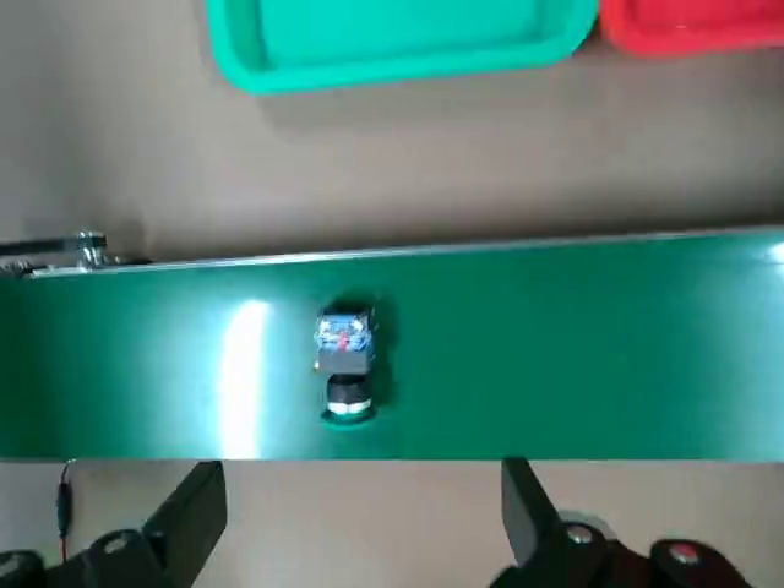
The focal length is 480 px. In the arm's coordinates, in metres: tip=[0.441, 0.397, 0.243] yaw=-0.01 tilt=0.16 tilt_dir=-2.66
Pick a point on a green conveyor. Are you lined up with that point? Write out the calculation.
Green conveyor: at (635, 348)
Spot straight below the gripper: (417, 329)
Offset right in the image ≈ 0.140 m
Offset up in the image ≈ -0.009 m
Image right, in the arm's axes = (cos(yaw), sin(yaw)) = (cos(-0.01), sin(-0.01)) = (1.000, -0.010)
Image up, in the arm's axes = (-sin(yaw), cos(yaw)) = (0.010, 1.000)
Move = offset right × image right + offset up × image up = 0.140 × (1.000, -0.010) + (-0.009) × (0.010, 1.000) = (0.140, -0.010) m
Target = tip + move = (0.441, 0.397) + (0.140, -0.010) = (0.581, 0.387) m
Length of the move = √(0.140² + (-0.010)²) = 0.140 m
Lined up (within 0.02 m)? 0.140 ≥ 0.02, so no
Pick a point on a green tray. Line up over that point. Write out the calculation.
Green tray: at (273, 45)
Spot straight below the gripper: (417, 329)
Offset right in the image ≈ -0.116 m
Offset up in the image ≈ 0.203 m
Image right, in the arm's axes = (cos(yaw), sin(yaw)) = (cos(-0.01), sin(-0.01)) = (1.000, -0.010)
Image up, in the arm's axes = (-sin(yaw), cos(yaw)) = (0.010, 1.000)
Move = offset right × image right + offset up × image up = -0.116 × (1.000, -0.010) + 0.203 × (0.010, 1.000) = (-0.114, 0.204) m
Target = tip + move = (0.441, 0.397) + (-0.114, 0.204) = (0.327, 0.601) m
Length of the move = √((-0.114)² + 0.204²) = 0.234 m
Lined up before the move (within 0.02 m)? 0.234 ≥ 0.02, so no
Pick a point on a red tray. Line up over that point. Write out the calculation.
Red tray: at (646, 27)
Spot straight below the gripper: (417, 329)
Offset right in the image ≈ 0.150 m
Offset up in the image ≈ 0.201 m
Image right, in the arm's axes = (cos(yaw), sin(yaw)) = (cos(-0.01), sin(-0.01)) = (1.000, -0.010)
Image up, in the arm's axes = (-sin(yaw), cos(yaw)) = (0.010, 1.000)
Move = offset right × image right + offset up × image up = 0.150 × (1.000, -0.010) + 0.201 × (0.010, 1.000) = (0.152, 0.200) m
Target = tip + move = (0.441, 0.397) + (0.152, 0.200) = (0.593, 0.597) m
Length of the move = √(0.152² + 0.200²) = 0.251 m
Lined up before the move (within 0.02 m)? 0.251 ≥ 0.02, so no
